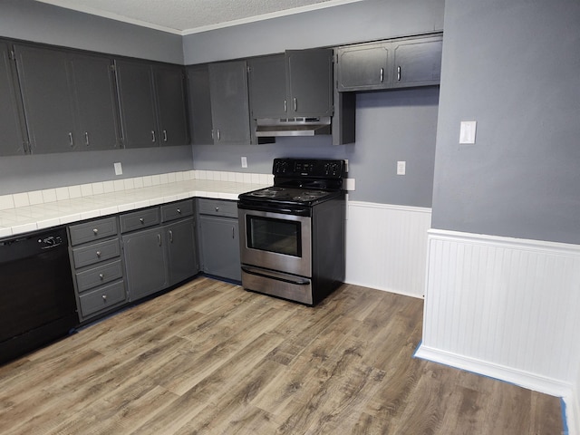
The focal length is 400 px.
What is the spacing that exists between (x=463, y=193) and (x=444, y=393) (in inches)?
47.8

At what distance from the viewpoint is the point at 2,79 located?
2.88 metres

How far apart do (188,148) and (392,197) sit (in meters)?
2.57

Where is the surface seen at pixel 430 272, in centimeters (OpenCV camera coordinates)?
(94, 37, 264)

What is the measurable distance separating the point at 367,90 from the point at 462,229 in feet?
4.68

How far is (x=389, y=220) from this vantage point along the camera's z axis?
3.64 metres

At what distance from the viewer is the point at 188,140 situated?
14.7ft

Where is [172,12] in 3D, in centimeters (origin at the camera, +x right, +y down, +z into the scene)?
(-108, -188, 362)

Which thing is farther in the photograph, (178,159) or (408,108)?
(178,159)

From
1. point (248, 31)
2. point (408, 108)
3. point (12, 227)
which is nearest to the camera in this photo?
point (12, 227)

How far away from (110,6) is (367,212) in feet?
9.60

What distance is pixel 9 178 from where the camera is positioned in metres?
3.21

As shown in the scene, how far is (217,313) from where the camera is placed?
3.44 m

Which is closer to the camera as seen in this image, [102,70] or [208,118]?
[102,70]

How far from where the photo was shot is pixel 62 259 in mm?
2957

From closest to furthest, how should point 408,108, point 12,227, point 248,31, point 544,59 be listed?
point 544,59
point 12,227
point 408,108
point 248,31

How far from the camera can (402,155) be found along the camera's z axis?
3.46 metres

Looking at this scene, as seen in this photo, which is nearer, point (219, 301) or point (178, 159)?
point (219, 301)

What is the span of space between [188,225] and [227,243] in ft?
1.42

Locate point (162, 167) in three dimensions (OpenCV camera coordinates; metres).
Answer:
(-1.45, -0.57, 4.49)

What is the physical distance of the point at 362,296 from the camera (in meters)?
3.68

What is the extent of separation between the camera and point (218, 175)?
4676 mm

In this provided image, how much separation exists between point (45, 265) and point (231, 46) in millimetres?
2767
